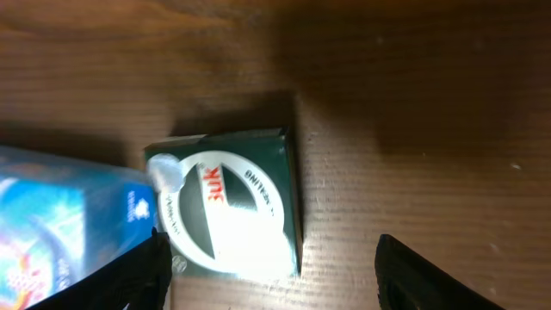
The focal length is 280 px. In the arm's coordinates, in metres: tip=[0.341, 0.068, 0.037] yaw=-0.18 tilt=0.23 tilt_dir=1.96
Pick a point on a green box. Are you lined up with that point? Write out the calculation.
Green box: at (228, 210)
Spot straight below the gripper: (279, 225)
Gap right in the picture ~ -0.021 m
Gap up in the picture ~ 0.005 m
Picture right, in the arm's axes = (cos(yaw), sin(yaw)) = (cos(-0.18), sin(-0.18)) = (0.984, -0.179)
Picture up, in the arm's axes = (-sin(yaw), cos(yaw)) = (0.179, 0.984)
Move = gap right * picture right + gap up * picture up = -0.021 * (0.984, -0.179) + 0.005 * (0.179, 0.984) = (-0.020, 0.009) m
Target = tip + move = (0.341, 0.068) + (-0.020, 0.009) = (0.321, 0.077) m
Distance to move = sqrt((-0.020)**2 + 0.009**2) = 0.022 m
Lined up (within 0.02 m)? 0.022 >= 0.02, so no
